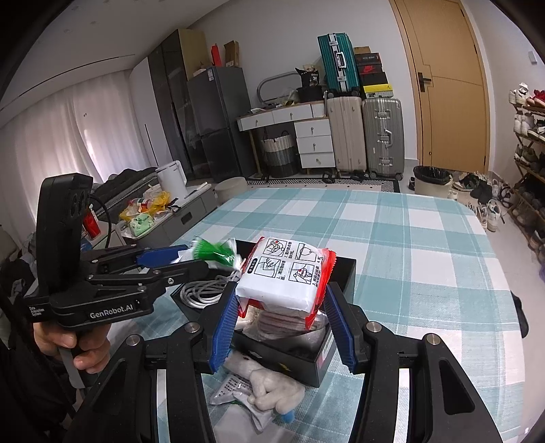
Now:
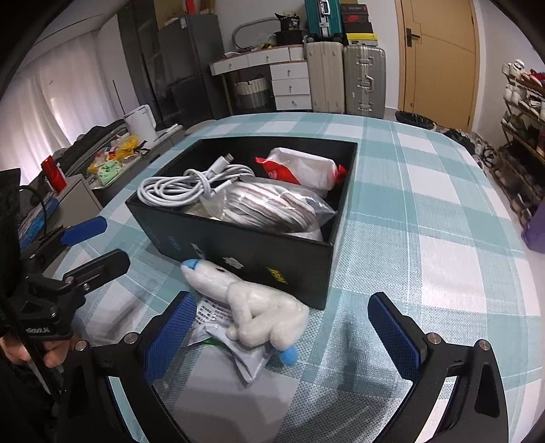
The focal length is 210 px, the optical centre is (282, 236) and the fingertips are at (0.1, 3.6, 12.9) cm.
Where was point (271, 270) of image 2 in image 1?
[280, 364]
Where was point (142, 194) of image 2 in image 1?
[183, 297]
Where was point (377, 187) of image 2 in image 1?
[379, 280]
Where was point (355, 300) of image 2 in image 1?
[343, 381]
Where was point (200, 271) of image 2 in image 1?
[232, 359]
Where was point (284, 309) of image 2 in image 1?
[286, 390]
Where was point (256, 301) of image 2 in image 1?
[269, 383]
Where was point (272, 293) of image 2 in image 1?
[280, 379]
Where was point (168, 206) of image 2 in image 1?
[203, 308]
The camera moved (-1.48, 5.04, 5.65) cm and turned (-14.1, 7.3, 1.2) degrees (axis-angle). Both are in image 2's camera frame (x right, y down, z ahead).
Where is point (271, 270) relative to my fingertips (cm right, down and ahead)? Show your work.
In image 1: (280, 364)
Lens distortion: too large to triangulate
Estimated depth ≈ 12.6 cm
Right of the camera = (x − centre x) × depth / focal length = (271 − 282) × 12.6 / 210 = -0.7 cm
Down from the camera = (y − centre y) × depth / focal length = (270 − 236) × 12.6 / 210 = 2.0 cm
From the fingertips = (right, down, depth) − fingertips = (-0.7, 2.0, 12.6) − (0.1, 3.6, 12.9) = (-0.8, -1.6, -0.3) cm
Is that point where the fingertips would close? maybe
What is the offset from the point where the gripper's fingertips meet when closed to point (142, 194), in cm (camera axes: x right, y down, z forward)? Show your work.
In image 1: (183, 297)
Lens distortion: too large to triangulate
Estimated depth ≈ 13.1 cm
Right of the camera ≈ -10.7 cm
Down from the camera ≈ -3.1 cm
From the fingertips = (right, down, depth) − fingertips = (-10.7, -3.1, 13.1) − (0.1, 3.6, 12.9) = (-10.8, -6.7, 0.2) cm
Is that point where the fingertips would close? no
